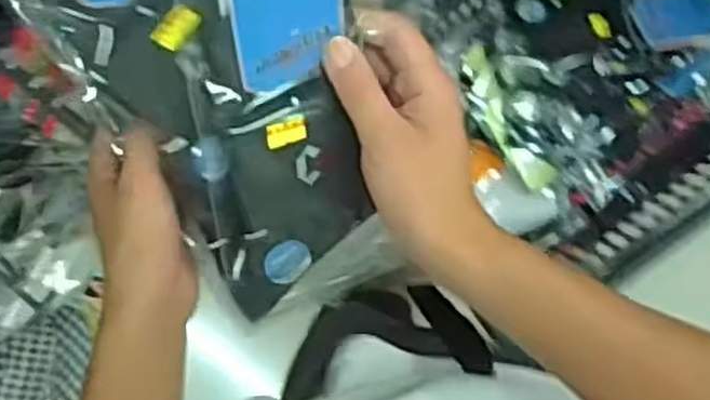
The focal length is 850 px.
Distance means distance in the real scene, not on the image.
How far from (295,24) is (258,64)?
27 mm

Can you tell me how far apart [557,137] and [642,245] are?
17.0cm

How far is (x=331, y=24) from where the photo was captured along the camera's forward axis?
0.43 meters

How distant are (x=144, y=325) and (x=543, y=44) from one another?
0.66 meters

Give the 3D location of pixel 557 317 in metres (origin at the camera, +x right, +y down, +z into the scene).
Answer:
(0.098, 0.057, 0.439)

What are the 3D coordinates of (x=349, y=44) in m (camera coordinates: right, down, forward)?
(-0.003, -0.079, 0.433)

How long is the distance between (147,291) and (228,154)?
3.33 inches

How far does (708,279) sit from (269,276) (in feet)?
4.32

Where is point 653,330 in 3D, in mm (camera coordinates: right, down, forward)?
(141, 61, 430)

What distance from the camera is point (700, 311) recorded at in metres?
1.62

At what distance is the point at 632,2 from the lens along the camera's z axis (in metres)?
0.96

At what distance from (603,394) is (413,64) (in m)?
0.19

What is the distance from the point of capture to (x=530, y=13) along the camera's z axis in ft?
3.14

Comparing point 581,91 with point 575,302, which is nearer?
point 575,302

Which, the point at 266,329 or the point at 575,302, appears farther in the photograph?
the point at 266,329

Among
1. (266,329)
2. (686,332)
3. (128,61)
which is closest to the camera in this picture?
(128,61)

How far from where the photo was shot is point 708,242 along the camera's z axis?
1605 millimetres

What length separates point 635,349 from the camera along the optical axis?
0.43 m

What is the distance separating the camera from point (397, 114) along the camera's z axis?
43.8 centimetres

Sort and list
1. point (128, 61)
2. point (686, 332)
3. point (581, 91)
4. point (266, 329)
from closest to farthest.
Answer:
point (128, 61) → point (686, 332) → point (581, 91) → point (266, 329)

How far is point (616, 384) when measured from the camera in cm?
43.8

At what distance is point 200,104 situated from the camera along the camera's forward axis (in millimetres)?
424
